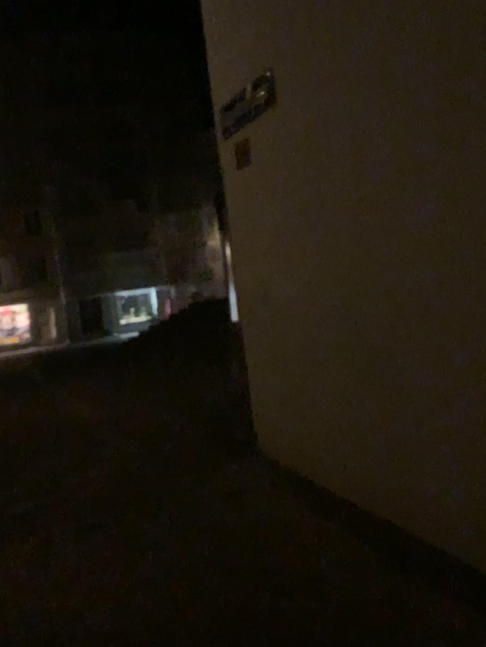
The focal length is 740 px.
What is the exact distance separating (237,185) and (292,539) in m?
2.23

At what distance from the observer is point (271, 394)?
484 cm

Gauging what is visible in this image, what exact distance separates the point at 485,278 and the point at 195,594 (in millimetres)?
1958

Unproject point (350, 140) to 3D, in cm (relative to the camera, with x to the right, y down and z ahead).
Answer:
(50, -86, 343)

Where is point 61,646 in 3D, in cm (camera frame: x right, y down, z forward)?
(-77, 137, 324)

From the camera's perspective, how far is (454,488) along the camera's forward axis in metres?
3.09

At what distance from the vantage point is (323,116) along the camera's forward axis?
3640mm

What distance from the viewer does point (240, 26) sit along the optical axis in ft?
14.6

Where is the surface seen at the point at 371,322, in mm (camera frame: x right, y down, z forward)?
(606, -4, 3513)

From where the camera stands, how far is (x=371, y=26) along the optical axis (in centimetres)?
312

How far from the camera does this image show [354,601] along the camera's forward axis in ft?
10.6

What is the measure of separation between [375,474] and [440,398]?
29.6 inches

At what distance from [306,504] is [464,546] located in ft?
4.80

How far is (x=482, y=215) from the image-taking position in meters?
2.69

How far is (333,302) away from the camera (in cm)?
383

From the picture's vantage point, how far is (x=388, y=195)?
321 cm
